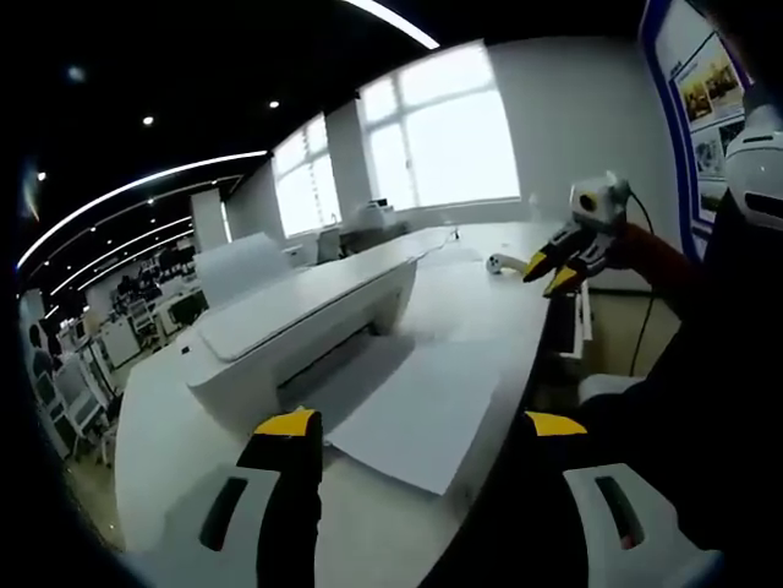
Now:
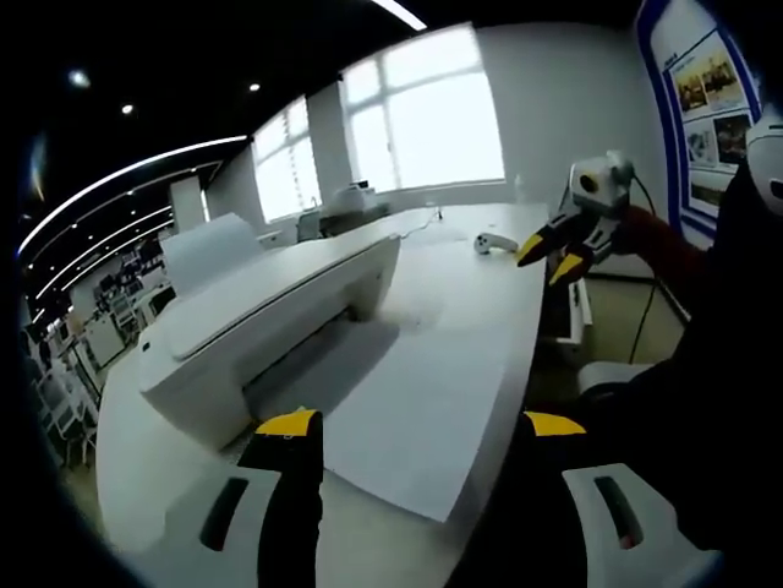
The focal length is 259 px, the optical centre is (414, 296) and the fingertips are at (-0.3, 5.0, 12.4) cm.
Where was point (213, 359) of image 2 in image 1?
[256, 362]
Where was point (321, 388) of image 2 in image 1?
[342, 393]
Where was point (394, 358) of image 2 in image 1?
[410, 368]
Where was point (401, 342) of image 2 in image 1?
[417, 354]
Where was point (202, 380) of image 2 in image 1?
[245, 380]
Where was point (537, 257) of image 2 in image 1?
[541, 274]
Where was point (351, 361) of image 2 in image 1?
[371, 370]
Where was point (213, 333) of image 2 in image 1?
[258, 341]
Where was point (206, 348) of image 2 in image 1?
[252, 353]
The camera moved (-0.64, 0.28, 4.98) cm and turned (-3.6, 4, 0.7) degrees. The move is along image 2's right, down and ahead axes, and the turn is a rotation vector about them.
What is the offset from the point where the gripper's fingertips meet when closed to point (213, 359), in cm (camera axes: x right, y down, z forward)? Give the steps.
Match in image 1: (256, 362)
Lens distortion: too large to triangulate
Estimated depth ≈ 16.9 cm
Right of the camera ≈ -17.4 cm
Down from the camera ≈ 5.4 cm
From the fingertips = (right, down, depth) − fingertips = (-17.4, 5.4, 16.9) − (-0.3, 5.0, 12.4) = (-17.1, 0.4, 4.5) cm
If I closed now, would that point be between the fingertips? no
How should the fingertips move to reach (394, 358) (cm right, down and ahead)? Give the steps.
Match in image 1: (410, 368)
Lens distortion: small
With the camera's turn undone = (410, 368) rotated by (3.6, -4, -0.7) degrees = (393, 351)
Parallax in y = 351 − 358 = -7 px, too small to triangulate
Estimated depth ≈ 30.2 cm
Right of the camera = (x − centre x) × depth ÷ focal length = (394 − 414) × 30.2 ÷ 259 = -2.3 cm
Down from the camera = (y − centre y) × depth ÷ focal length = (358 − 296) × 30.2 ÷ 259 = 7.2 cm
From the fingertips = (right, down, depth) − fingertips = (-2.3, 7.2, 30.2) − (-0.3, 5.0, 12.4) = (-2.0, 2.2, 17.8) cm
If I closed now, would that point be between the fingertips? no
